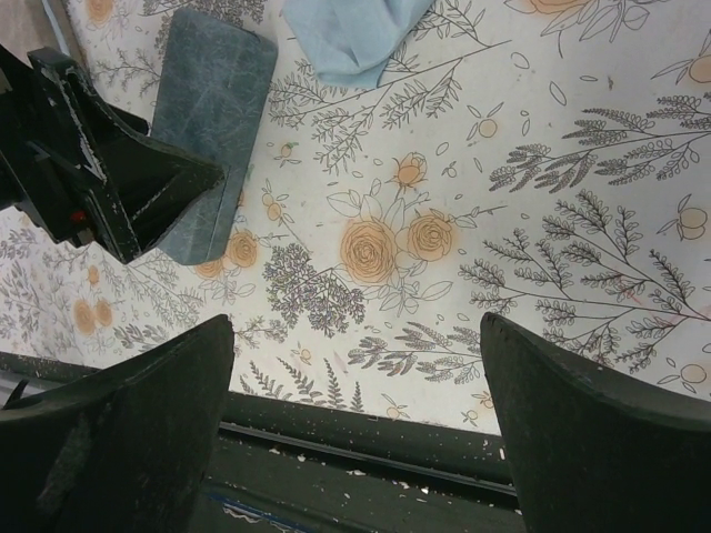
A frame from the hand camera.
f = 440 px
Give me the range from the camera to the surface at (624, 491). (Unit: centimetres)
6.9
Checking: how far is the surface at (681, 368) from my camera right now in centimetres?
19.5
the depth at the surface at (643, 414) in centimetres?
6.7
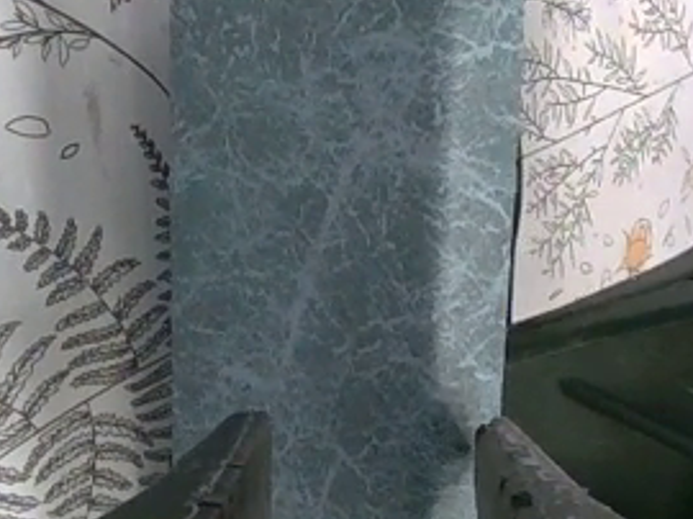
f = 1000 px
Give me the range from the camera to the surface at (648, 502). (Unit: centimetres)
20.4
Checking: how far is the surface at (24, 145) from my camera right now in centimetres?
18.5
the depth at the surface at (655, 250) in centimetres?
36.3
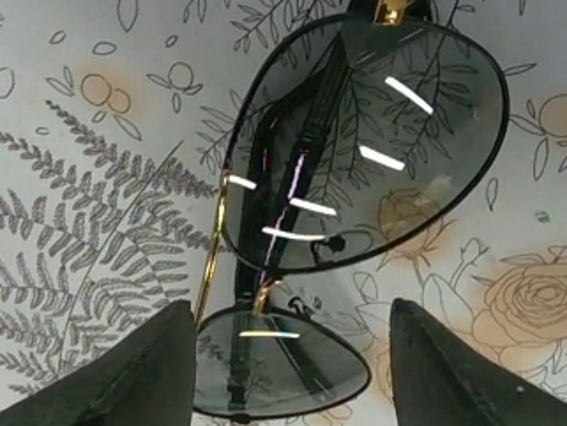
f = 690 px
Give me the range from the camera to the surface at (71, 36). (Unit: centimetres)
16.6
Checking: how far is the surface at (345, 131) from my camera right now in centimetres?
15.9
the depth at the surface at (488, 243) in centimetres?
16.6
